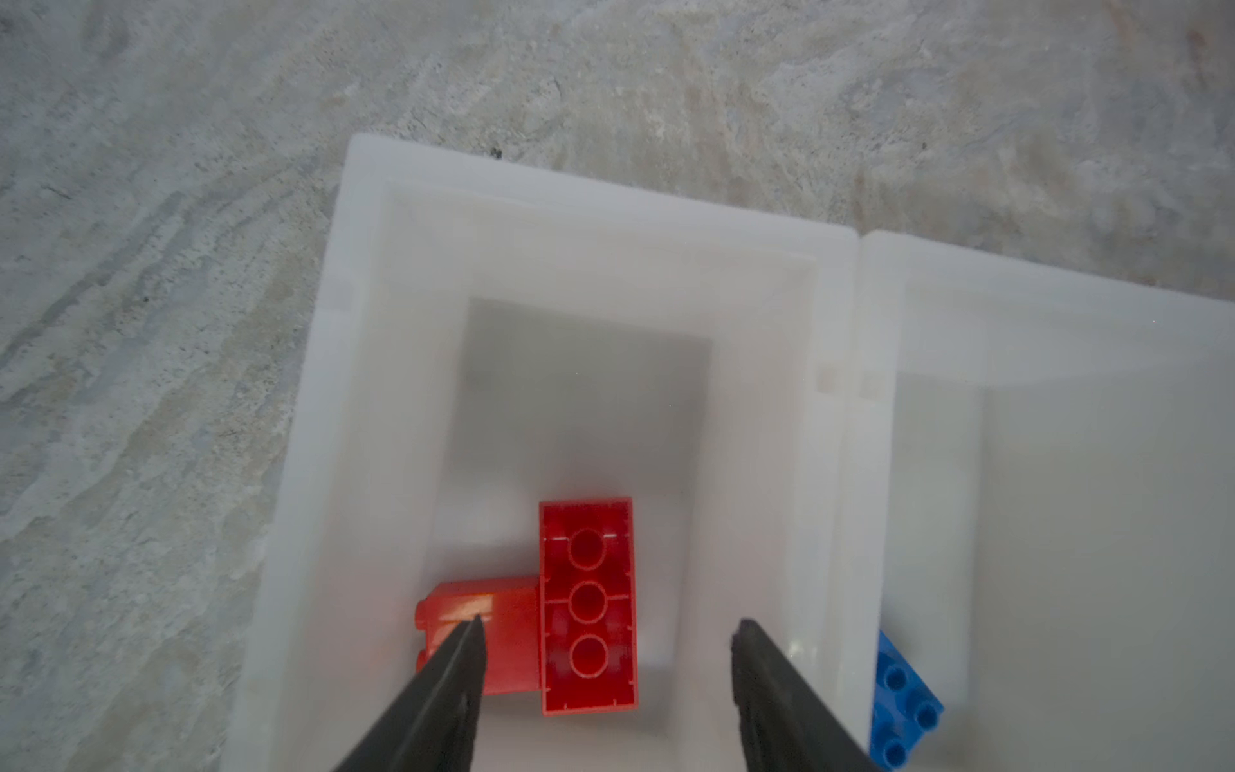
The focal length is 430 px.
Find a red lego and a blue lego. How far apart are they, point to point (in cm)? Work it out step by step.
Red lego: pixel (589, 661), depth ≈ 14.3 cm
Blue lego: pixel (907, 714), depth ≈ 14.8 cm
Gap across the image ≈ 11.1 cm
Depth gap = 14.8 - 14.3 = 0.5 cm
Distance = sqrt(gap across the image^2 + depth gap^2) = sqrt(11.1^2 + 0.5^2) = 11.1 cm
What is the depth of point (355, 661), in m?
0.114
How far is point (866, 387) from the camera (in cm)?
9.9
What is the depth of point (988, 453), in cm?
17.8
